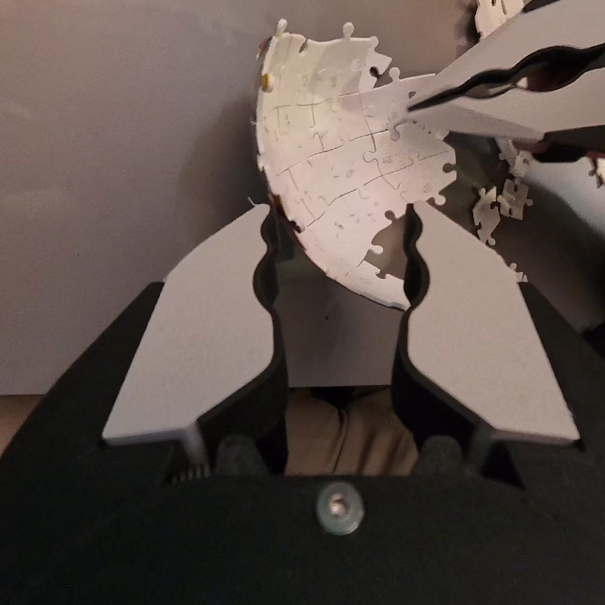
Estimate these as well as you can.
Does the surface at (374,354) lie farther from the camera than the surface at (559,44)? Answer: Yes
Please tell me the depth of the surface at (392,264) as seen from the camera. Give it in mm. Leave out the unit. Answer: 229
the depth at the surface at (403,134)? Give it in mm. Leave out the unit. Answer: 193
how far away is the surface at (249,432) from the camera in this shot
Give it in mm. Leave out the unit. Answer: 78
